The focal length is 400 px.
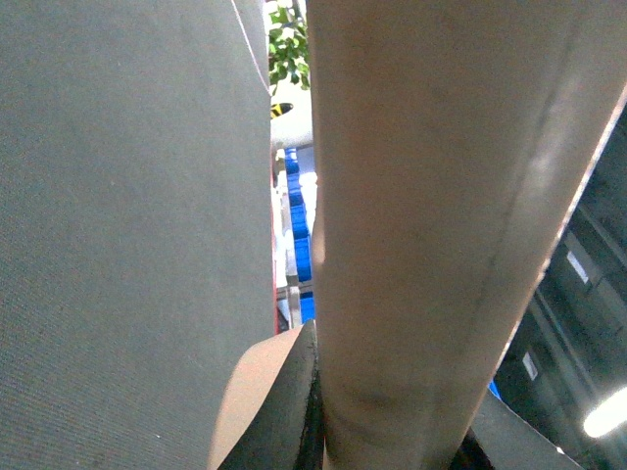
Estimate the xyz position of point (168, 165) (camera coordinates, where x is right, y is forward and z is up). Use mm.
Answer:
(-189, 479, 95)

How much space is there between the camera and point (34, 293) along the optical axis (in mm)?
247

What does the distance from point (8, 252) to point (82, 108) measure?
16.0 cm

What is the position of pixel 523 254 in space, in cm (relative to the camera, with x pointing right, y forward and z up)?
(2.5, 4.8, -0.1)

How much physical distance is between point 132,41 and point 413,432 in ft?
1.760

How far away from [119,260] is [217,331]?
203 mm

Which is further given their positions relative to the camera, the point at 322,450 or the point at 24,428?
the point at 24,428

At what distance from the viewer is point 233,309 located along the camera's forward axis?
22.88 inches

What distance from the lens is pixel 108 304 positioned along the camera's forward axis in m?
0.309

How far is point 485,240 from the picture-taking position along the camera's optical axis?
0.152 ft

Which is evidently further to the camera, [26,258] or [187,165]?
[187,165]

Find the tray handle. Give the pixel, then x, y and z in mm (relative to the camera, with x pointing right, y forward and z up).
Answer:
[431, 226], at (13, 46, 2)

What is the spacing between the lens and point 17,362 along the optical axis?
0.738 ft

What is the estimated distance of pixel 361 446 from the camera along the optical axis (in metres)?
0.068

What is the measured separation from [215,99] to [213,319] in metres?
0.456

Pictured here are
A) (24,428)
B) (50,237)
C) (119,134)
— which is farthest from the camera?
(119,134)

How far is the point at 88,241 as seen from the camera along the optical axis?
30.5 cm

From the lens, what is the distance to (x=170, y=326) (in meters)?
0.391
